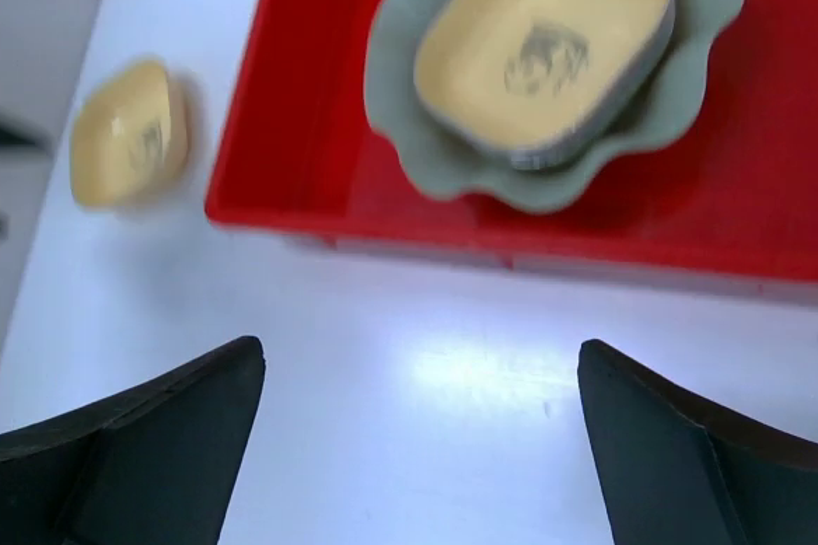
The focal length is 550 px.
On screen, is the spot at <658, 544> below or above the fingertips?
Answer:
below
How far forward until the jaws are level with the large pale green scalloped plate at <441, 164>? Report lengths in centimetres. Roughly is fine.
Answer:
20 centimeters
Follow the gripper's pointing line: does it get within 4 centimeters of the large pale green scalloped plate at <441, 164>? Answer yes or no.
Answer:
no
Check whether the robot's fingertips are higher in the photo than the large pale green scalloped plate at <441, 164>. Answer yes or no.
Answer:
no
